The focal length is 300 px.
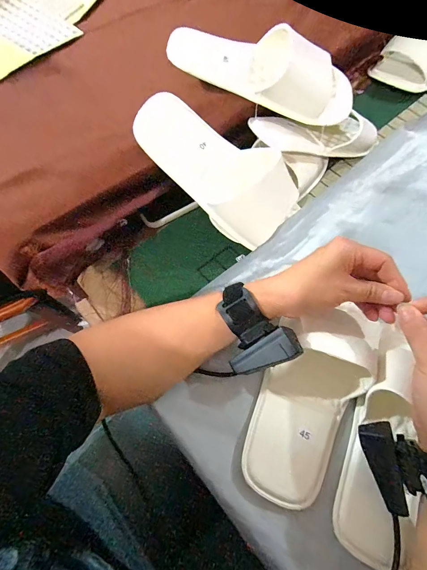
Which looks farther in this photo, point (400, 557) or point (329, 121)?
point (329, 121)

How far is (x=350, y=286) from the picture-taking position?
0.957 ft

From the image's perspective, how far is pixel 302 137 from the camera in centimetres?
42.6

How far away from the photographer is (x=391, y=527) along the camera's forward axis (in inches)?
10.73

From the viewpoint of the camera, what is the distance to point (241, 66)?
0.39 m

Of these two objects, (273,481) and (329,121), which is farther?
(329,121)

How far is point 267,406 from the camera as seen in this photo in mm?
325

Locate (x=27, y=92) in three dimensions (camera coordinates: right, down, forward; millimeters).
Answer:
(-237, -245, 384)

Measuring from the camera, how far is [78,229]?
32.1 centimetres

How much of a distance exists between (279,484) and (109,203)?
1.116 feet

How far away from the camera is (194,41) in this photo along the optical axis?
385 mm

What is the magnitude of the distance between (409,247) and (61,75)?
53.6 centimetres

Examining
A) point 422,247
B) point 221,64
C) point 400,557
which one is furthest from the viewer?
point 422,247

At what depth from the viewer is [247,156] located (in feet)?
1.20

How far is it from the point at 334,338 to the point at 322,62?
13.29 inches

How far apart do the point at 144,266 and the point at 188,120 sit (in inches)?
7.36

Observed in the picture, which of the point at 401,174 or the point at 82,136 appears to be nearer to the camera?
the point at 82,136

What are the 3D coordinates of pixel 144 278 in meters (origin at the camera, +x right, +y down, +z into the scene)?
(-0.091, -0.009, 0.400)

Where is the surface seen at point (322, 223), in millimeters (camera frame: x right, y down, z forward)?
(154, -87, 428)

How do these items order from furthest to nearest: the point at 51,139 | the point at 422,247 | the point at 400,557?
the point at 422,247
the point at 51,139
the point at 400,557

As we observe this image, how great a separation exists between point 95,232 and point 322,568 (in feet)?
1.30

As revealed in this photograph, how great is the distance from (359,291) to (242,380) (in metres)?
0.16

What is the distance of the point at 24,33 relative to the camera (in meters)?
0.43
